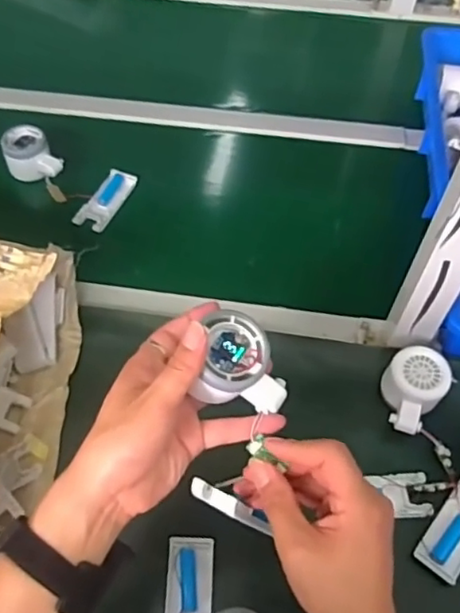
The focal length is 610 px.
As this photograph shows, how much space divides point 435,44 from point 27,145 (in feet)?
1.986

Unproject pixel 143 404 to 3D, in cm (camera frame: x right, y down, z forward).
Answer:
(-5.7, 6.3, 38.9)

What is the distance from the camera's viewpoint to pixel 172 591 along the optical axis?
52.2 cm

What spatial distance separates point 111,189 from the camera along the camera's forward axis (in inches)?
32.16

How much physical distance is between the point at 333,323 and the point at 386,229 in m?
0.308

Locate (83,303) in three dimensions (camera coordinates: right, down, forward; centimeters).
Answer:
(-17.2, -0.4, 69.7)

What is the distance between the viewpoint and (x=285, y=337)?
0.684 meters

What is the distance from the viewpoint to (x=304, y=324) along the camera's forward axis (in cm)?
69.2

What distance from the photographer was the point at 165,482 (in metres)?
0.413

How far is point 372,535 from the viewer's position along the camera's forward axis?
38.3 cm

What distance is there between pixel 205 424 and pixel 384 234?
604 mm

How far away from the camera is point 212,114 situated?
1013 millimetres

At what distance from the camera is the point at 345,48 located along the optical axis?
4.035ft

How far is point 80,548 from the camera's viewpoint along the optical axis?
38.1 cm

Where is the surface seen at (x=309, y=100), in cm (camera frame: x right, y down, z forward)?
(17.1, -45.0, 133.8)

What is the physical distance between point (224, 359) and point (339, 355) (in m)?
0.293

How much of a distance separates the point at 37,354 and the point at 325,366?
31.4 centimetres

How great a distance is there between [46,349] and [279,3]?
0.886 metres
